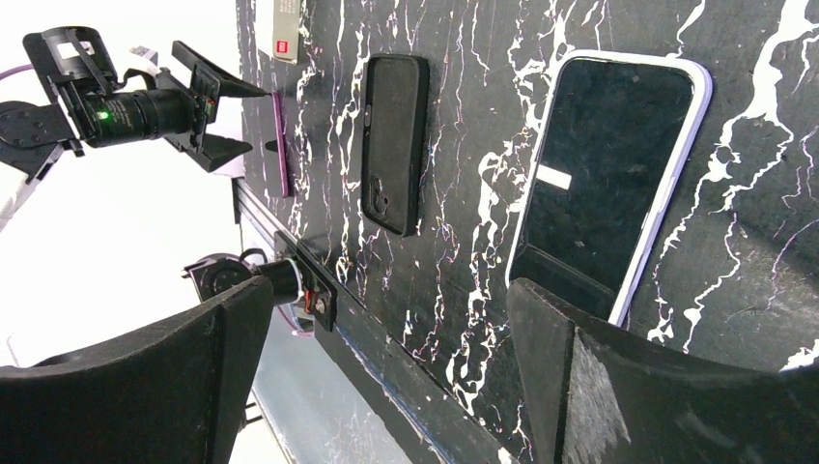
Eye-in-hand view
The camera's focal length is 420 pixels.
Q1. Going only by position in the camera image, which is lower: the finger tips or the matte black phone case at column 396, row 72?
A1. In the camera image, the finger tips appear lower than the matte black phone case at column 396, row 72.

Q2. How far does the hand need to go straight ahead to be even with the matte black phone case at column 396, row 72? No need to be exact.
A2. 249 mm or so.

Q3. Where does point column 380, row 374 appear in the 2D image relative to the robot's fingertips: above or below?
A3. In the 2D image, point column 380, row 374 is below the robot's fingertips.

